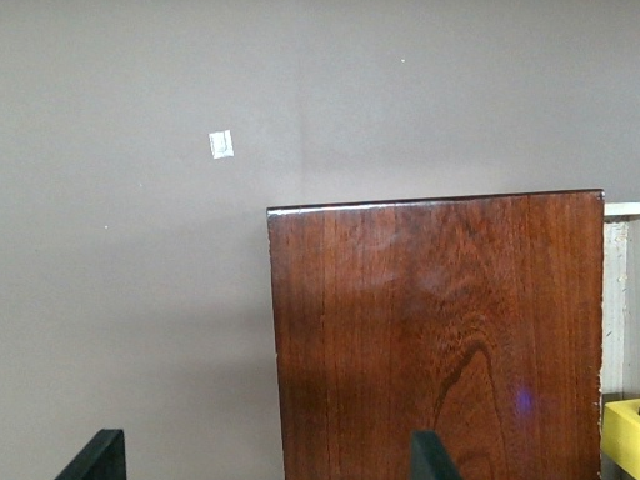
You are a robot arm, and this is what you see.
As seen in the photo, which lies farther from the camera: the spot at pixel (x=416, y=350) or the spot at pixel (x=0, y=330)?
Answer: The spot at pixel (x=0, y=330)
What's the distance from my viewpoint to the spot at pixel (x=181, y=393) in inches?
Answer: 22.7 inches
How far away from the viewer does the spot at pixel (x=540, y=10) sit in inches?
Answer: 22.5 inches
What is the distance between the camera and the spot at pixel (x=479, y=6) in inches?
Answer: 22.4 inches
